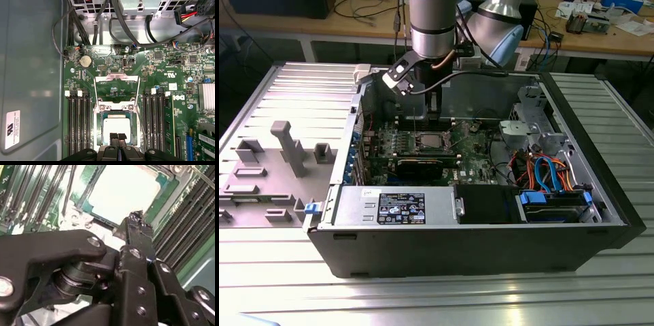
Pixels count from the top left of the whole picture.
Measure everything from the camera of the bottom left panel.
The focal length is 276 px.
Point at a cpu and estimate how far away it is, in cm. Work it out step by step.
Position in the image: (124, 187)
Endpoints: (99, 177), (148, 206)
Size in pixels = sqrt((148 - 99)**2 + (206 - 177)**2) = 57 px
Real size ~ 4.2 cm
Depth = focal length * real size / size in pixels = 276 * 4.2 / 57 = 20.3 cm
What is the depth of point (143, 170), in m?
0.192
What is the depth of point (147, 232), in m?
0.156
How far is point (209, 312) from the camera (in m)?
0.110
